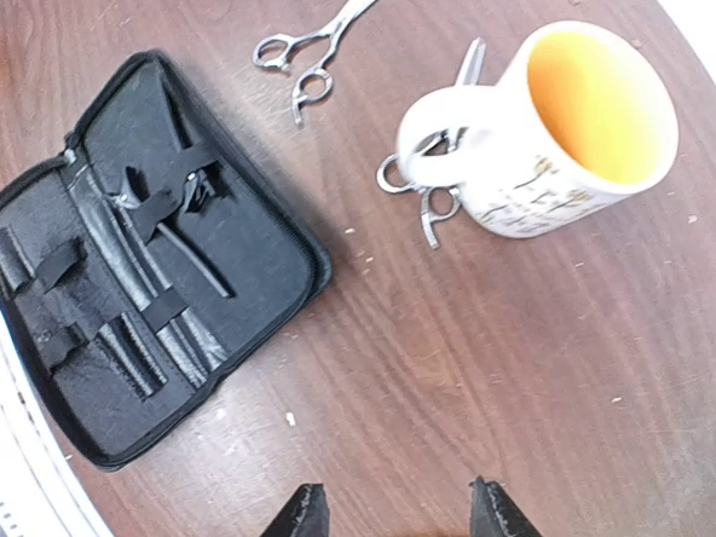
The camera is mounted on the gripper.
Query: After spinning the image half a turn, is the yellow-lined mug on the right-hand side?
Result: no
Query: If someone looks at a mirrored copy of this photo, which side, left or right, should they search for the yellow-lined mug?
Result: left
